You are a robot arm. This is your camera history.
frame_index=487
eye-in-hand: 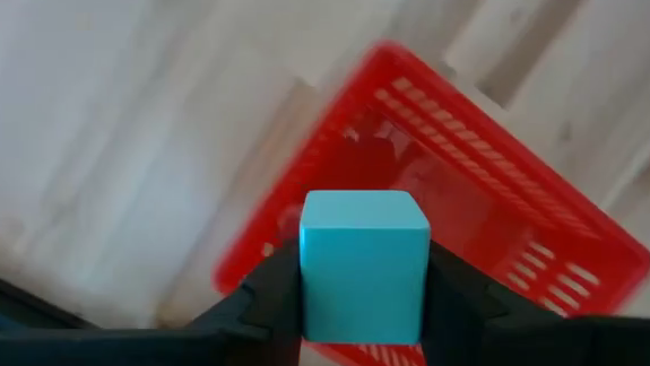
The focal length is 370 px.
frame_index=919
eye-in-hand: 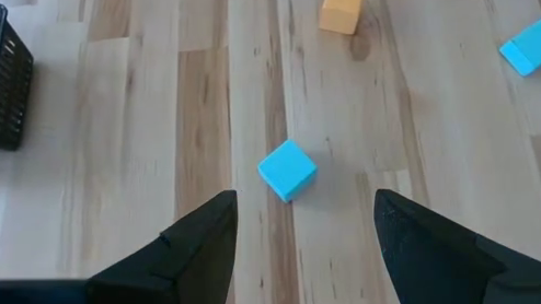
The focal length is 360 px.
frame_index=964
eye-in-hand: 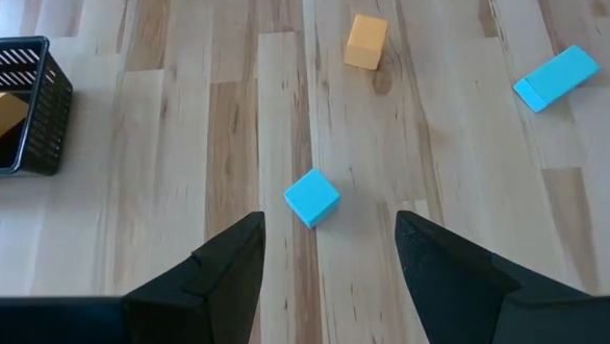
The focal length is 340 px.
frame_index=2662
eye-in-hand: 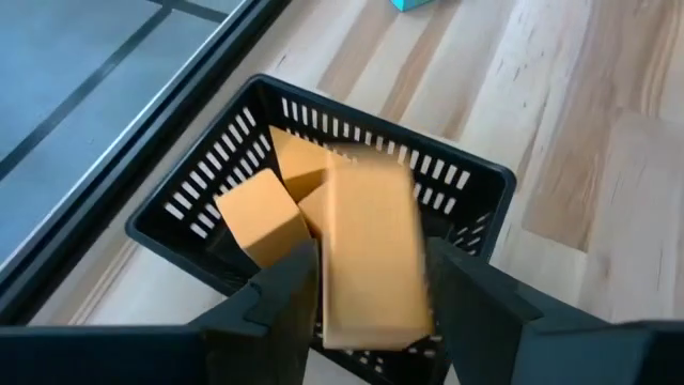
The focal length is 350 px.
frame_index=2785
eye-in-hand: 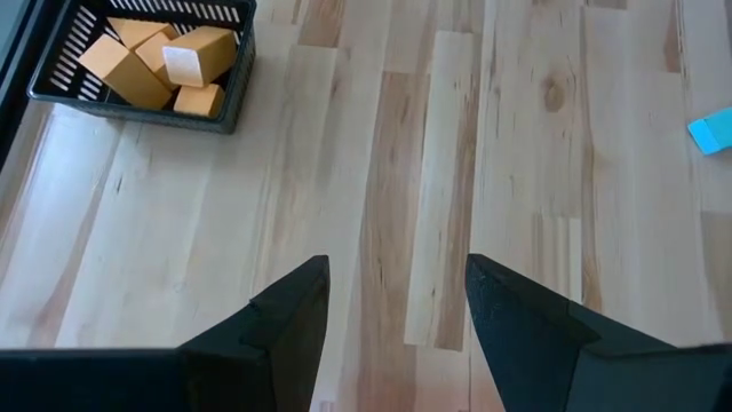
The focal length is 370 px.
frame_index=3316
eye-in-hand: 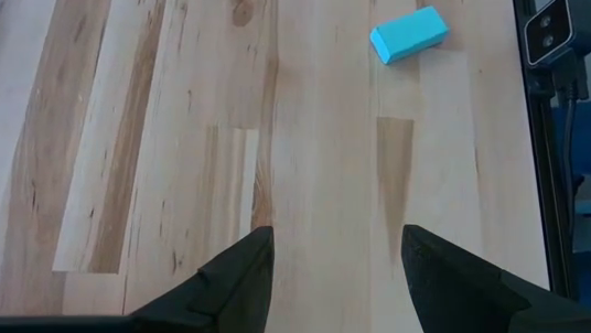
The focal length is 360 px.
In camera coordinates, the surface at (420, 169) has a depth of 283 mm.
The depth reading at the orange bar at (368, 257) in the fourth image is 108 mm.
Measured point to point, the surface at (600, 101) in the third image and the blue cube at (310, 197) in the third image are 259 mm apart.
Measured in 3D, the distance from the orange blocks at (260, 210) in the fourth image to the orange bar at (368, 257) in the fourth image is 65 mm.
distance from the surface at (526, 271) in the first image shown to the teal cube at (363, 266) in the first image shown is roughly 156 mm
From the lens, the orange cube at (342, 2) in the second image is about 270 mm away.
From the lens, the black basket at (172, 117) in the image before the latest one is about 280 mm away.
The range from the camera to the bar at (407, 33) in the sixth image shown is 302 mm.
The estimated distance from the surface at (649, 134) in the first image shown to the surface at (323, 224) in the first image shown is 223 mm.
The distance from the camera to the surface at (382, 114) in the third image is 287 mm.
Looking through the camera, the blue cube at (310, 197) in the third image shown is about 242 mm away.
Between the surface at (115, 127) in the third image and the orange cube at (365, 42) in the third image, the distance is 228 mm.
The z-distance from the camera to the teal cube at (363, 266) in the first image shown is 84 mm.
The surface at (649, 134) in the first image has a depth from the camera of 207 mm.
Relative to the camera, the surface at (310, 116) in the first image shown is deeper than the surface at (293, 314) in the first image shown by 109 mm.
